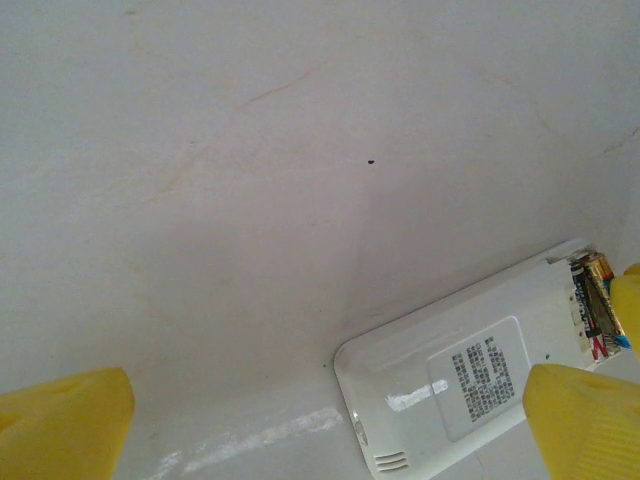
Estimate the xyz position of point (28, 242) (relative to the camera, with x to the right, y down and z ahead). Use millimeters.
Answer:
(-85, 1, 113)

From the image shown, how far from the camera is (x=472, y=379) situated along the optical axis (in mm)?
139

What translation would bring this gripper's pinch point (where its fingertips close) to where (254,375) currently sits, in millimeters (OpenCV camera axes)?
(-24, 11, 38)

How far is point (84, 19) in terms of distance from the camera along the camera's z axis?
0.120m

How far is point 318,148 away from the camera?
5.60 inches

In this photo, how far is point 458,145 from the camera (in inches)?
6.34

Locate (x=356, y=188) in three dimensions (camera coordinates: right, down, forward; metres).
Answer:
(0.013, -0.019, 0.146)

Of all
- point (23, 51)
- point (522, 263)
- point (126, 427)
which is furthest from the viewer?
point (522, 263)

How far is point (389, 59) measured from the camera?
15.3 cm

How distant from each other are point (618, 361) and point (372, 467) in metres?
0.134

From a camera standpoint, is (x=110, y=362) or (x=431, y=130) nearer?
(x=110, y=362)

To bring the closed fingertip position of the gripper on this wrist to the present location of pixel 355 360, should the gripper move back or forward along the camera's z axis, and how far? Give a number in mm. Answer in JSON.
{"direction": "forward", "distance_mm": 37}

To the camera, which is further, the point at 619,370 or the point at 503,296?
the point at 619,370

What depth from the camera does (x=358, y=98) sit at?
0.148m

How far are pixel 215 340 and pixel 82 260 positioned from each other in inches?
1.86

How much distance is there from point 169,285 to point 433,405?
0.097 meters

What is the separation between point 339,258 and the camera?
0.143 m

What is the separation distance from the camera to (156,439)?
122 mm

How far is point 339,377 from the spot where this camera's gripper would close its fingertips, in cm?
4.7

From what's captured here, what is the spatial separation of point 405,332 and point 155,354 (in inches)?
3.18

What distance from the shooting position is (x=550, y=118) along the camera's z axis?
177mm

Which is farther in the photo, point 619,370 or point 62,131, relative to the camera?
point 619,370

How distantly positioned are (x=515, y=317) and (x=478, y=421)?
0.131 feet

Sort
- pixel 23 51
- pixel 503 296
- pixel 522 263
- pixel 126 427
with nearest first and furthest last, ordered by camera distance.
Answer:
pixel 126 427, pixel 23 51, pixel 503 296, pixel 522 263

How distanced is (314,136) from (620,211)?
157mm

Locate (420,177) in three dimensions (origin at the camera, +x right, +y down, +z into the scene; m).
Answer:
(0.039, -0.024, 0.155)

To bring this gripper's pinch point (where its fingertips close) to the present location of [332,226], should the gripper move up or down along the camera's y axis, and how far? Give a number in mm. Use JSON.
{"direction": "up", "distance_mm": 40}
